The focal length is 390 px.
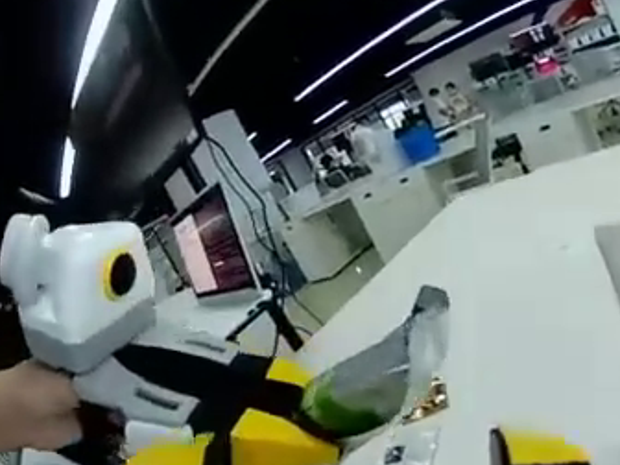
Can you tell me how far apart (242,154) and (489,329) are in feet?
15.067

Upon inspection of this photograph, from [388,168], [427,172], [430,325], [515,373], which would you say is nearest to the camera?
[430,325]

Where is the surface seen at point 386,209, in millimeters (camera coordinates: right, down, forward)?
(606, -188, 3054)

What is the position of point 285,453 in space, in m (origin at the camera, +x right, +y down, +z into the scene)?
(-0.013, 0.096, 0.150)

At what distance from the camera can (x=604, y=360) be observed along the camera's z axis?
28.4 cm

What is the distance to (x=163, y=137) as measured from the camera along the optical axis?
633 millimetres

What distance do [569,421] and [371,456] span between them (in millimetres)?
211

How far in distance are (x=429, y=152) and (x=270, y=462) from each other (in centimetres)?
310.5

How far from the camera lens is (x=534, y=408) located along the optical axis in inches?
11.54

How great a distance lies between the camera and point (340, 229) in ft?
14.099

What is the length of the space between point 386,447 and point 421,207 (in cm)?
261.1

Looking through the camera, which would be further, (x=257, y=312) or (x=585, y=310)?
(x=257, y=312)

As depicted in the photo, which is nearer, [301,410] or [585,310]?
[301,410]

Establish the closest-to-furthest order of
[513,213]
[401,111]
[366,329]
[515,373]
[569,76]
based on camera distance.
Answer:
[515,373] → [366,329] → [513,213] → [569,76] → [401,111]

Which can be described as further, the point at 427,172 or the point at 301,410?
the point at 427,172

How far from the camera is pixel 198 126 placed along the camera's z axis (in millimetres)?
578

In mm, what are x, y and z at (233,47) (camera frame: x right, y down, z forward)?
(-864, -2005, 3812)

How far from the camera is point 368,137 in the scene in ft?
10.641

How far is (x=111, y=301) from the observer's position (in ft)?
0.586

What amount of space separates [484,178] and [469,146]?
0.418 m

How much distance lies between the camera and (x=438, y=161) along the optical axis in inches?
109.89

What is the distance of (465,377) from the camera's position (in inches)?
15.84

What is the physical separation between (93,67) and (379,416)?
90.0 cm
